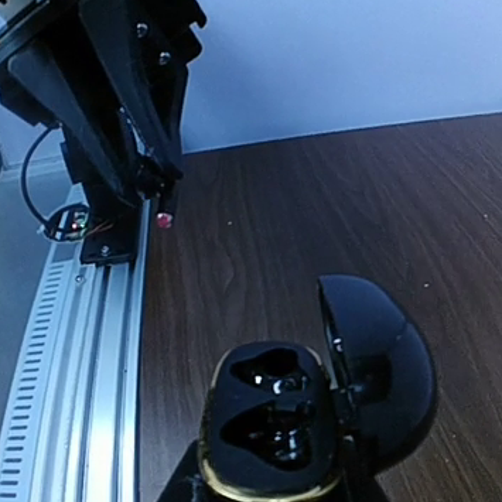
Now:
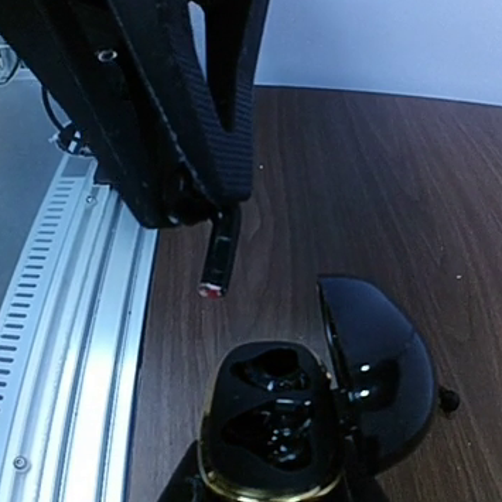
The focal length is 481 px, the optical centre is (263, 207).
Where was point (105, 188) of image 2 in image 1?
[91, 267]
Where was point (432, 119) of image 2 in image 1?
[387, 145]
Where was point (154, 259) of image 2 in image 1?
[142, 320]
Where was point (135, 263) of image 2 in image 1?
[125, 327]
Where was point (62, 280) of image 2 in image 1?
[63, 352]
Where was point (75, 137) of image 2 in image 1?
[59, 228]
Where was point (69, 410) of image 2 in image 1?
[81, 463]
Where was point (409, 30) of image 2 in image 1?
[351, 67]
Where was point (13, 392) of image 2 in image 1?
[30, 454]
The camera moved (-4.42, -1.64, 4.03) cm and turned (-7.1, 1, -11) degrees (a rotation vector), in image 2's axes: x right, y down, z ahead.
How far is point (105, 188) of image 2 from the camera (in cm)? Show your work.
In image 1: (91, 267)
Lens distortion: too large to triangulate
Estimated depth ≈ 48.7 cm
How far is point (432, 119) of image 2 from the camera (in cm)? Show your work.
In image 1: (387, 145)
Lens distortion: too large to triangulate
Estimated depth ≈ 66.2 cm
